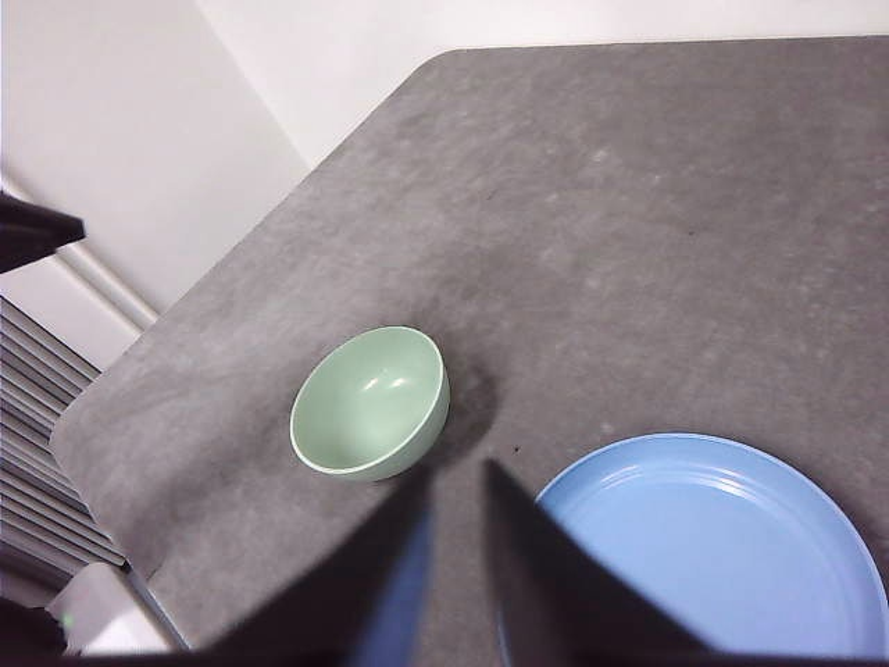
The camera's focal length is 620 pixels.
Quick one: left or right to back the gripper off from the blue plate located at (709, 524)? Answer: left
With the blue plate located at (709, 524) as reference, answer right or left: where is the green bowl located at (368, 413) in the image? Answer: left
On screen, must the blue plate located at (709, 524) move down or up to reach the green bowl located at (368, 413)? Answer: up
